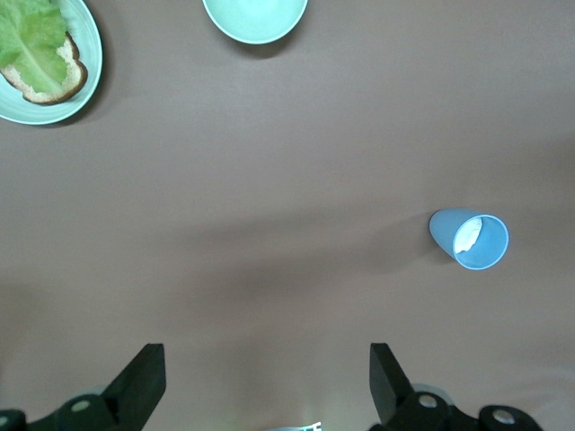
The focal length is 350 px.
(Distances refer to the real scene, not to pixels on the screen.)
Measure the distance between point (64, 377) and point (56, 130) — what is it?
0.413 m

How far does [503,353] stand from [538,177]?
32.2 cm

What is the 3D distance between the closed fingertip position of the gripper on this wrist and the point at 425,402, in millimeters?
80

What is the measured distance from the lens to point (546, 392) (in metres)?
0.657

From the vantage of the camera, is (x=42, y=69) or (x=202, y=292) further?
(x=202, y=292)

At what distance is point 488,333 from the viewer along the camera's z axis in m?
0.619

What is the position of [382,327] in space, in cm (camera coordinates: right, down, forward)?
(16.0, 18.8, 60.4)

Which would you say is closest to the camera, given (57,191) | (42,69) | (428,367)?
(42,69)

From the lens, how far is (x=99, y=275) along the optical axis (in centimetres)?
55.3

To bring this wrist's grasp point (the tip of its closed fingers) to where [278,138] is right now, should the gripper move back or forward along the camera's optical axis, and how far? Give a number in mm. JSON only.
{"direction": "forward", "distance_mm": 356}

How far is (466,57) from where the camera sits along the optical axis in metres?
0.509

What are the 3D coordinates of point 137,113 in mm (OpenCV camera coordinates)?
(-222, -153, 501)

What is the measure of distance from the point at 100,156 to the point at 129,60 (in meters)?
0.144

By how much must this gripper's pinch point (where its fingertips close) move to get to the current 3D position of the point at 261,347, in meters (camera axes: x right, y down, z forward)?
(-0.039, 0.158, 0.435)

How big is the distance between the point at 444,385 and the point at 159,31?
2.468 ft

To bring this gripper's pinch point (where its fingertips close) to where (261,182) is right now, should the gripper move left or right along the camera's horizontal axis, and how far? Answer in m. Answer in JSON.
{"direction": "left", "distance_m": 0.033}

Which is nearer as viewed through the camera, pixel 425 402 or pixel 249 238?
pixel 425 402

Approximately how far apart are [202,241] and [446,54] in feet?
1.517

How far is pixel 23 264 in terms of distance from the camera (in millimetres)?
542

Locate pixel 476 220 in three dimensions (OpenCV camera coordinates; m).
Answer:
(0.278, 0.001, 0.516)

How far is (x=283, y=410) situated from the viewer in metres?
0.632

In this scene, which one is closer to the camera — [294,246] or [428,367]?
[294,246]

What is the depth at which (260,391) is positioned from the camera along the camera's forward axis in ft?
2.034

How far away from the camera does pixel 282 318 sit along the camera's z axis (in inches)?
23.18

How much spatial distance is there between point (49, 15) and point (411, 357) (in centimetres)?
75.6

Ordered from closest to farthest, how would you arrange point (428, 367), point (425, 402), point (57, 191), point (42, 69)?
point (425, 402) < point (42, 69) < point (57, 191) < point (428, 367)

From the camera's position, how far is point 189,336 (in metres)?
0.587
